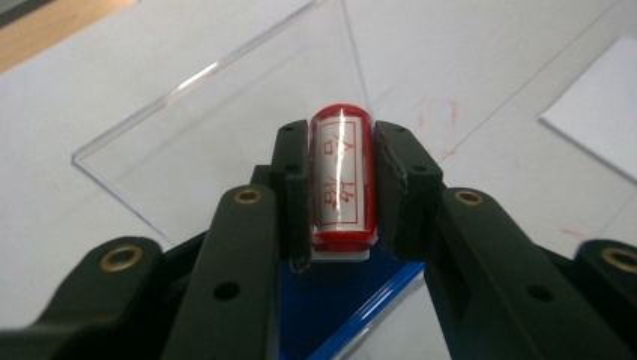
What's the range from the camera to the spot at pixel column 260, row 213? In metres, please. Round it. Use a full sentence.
The camera sees the spot at pixel column 260, row 213 at a depth of 0.07 m.

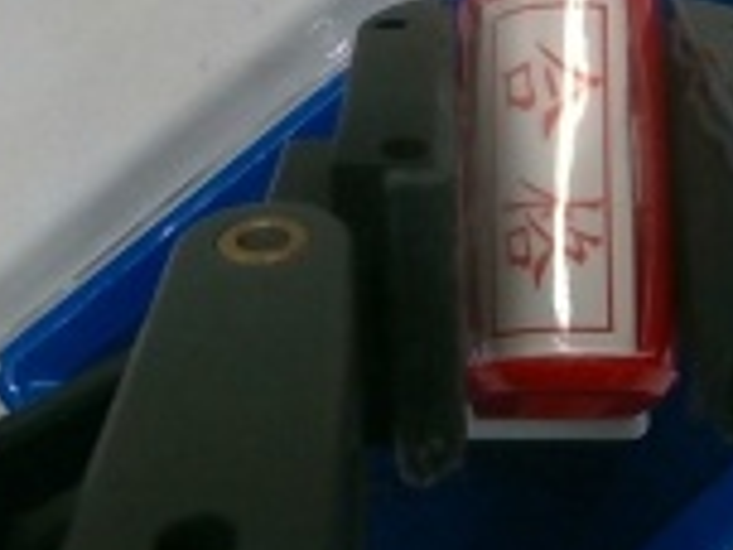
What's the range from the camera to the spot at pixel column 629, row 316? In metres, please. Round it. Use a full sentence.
The camera sees the spot at pixel column 629, row 316 at a depth of 0.10 m.

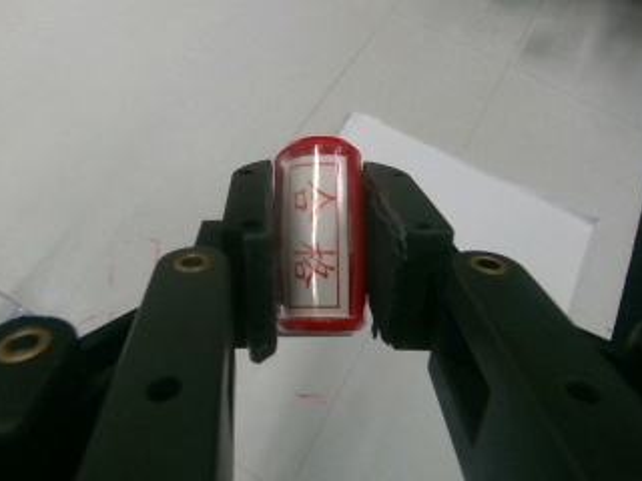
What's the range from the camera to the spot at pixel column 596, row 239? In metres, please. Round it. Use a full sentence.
The camera sees the spot at pixel column 596, row 239 at a depth of 0.26 m.

